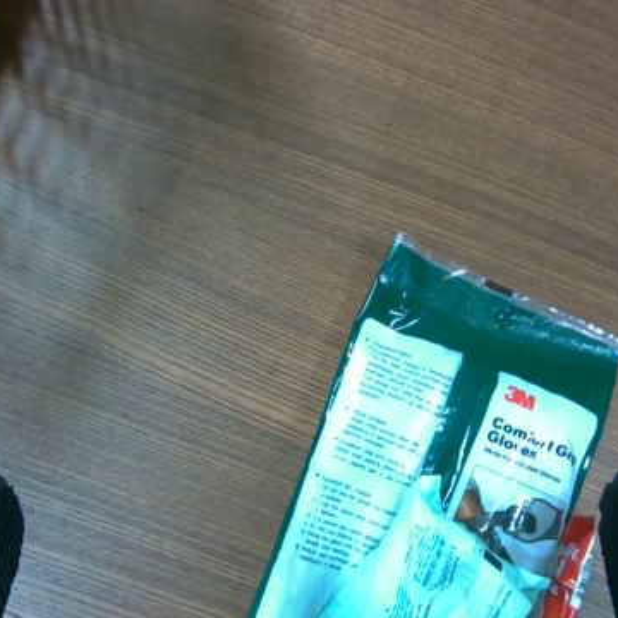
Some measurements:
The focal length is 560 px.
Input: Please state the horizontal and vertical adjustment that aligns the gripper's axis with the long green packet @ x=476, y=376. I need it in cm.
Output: Right: 8.0 cm, down: 7.6 cm.
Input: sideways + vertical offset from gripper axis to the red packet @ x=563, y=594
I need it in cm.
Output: Right: 11.0 cm, down: 14.5 cm.
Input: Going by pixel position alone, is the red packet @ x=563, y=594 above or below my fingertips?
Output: Below.
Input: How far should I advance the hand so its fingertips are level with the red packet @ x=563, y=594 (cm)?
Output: 9.1 cm.
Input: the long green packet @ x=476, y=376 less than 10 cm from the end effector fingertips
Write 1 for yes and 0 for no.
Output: 0
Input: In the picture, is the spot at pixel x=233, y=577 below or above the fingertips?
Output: Below.
